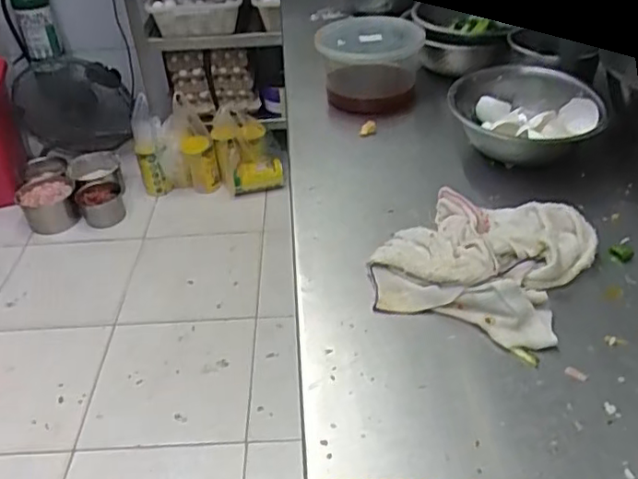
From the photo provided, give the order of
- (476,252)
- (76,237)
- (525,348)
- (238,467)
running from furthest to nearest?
(76,237) > (238,467) > (476,252) > (525,348)

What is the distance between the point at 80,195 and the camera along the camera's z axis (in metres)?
2.05

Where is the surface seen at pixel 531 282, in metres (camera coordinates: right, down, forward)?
(0.191, 0.038, 0.546)

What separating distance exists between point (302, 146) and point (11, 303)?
1.33 m

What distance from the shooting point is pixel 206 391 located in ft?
4.92

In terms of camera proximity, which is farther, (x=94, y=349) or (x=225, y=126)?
(x=225, y=126)

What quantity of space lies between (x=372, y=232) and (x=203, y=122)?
1.62 meters

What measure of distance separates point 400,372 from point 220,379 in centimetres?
111.1

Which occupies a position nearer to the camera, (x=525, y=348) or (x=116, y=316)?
(x=525, y=348)

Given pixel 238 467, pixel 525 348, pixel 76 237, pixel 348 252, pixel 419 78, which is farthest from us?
pixel 76 237

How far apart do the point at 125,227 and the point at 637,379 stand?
5.857 feet

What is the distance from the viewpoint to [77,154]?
225.3 centimetres

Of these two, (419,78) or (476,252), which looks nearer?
(476,252)

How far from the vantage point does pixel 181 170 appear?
6.886 ft

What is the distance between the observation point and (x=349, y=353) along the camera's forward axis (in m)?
0.50

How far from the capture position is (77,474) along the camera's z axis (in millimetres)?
1326

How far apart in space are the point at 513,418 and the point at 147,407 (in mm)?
1201

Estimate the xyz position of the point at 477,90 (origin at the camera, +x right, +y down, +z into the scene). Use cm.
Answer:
(19.2, -18.1, 74.1)

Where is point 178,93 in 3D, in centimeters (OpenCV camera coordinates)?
(-48.7, -50.6, 210.7)

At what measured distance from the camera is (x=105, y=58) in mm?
1993

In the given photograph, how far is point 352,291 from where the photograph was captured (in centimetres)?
56.2

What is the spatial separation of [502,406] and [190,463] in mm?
1054

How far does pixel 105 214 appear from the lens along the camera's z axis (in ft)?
6.69
